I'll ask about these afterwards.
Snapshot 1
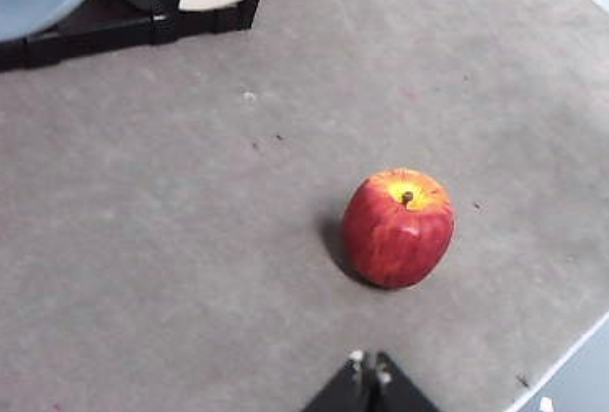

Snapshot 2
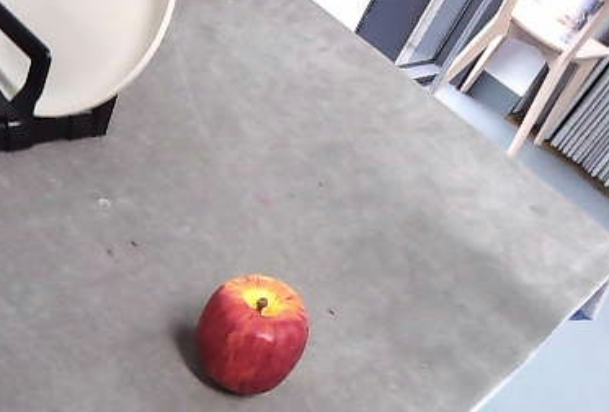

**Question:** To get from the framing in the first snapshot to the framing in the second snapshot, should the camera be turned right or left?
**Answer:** right

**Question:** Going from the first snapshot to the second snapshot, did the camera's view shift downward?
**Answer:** no

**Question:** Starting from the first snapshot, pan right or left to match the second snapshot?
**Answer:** right

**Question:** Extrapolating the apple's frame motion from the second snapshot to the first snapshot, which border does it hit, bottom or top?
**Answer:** top

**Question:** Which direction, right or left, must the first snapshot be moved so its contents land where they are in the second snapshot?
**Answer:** left

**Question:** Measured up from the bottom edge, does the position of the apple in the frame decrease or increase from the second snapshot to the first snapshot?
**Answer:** increase

